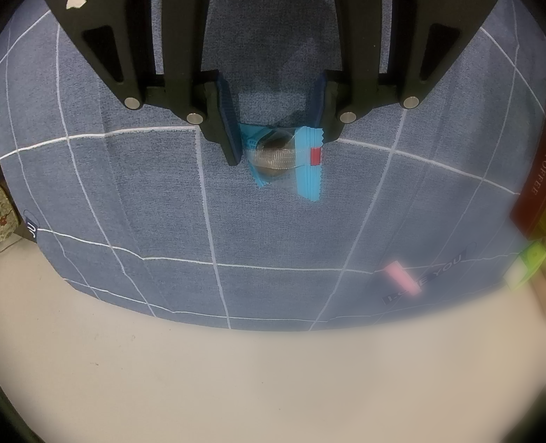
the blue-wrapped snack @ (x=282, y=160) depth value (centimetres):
9.7
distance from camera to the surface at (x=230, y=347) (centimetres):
28.7
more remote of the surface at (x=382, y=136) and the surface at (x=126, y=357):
surface at (x=126, y=357)
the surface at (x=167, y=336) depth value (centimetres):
27.9
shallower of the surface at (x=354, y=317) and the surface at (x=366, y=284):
surface at (x=366, y=284)
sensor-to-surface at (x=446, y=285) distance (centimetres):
26.1
